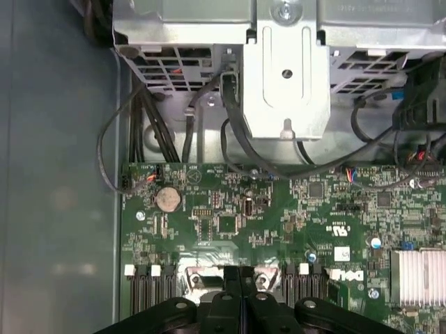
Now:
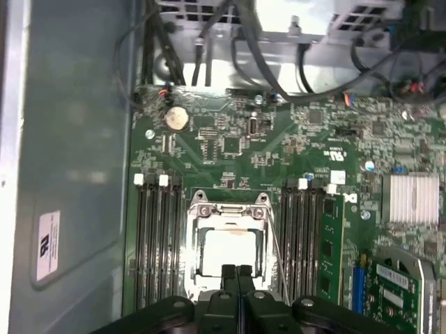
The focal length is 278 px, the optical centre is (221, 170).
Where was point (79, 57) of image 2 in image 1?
[50, 192]
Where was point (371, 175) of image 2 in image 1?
[378, 251]
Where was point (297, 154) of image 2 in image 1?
[298, 231]
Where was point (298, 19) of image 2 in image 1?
[291, 122]
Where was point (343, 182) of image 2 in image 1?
[347, 259]
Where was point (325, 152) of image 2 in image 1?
[327, 228]
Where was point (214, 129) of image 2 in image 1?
[208, 208]
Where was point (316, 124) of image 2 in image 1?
[317, 198]
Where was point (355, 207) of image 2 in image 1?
[362, 285]
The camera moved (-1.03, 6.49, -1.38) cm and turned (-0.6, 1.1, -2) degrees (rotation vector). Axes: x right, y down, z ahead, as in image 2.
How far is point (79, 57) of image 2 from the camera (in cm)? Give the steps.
Match in image 1: (50, 192)
Lens distortion: small
Without the rotation = (50, 192) rotated by (0.6, -1.1, 2) degrees = (42, 183)
Shift in y = 183 - 57 = 126 px
Pixels from centre = 183 - 170 = 13 px
Depth = (focal length · move down - pixels from centre · move ahead) / shift = (278 · 6.49 - 13 · (-1.38)) / 126 = (1804.22 - (-17.94)) / 126 = 1822.16 / 126 = 14.5 cm
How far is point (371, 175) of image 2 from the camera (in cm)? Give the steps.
Match in image 1: (378, 251)
Lens distortion: small
Without the rotation = (378, 251) rotated by (0.6, -1.1, 2) degrees = (368, 252)
Shift in y = 252 - 175 = 77 px
Pixels from centre = 252 - 170 = 82 px
Depth = (focal length · move down - pixels from centre · move ahead) / shift = (278 · 6.49 - 82 · (-1.38)) / 77 = (1804.22 - (-113.16)) / 77 = 1917.38 / 77 = 24.9 cm
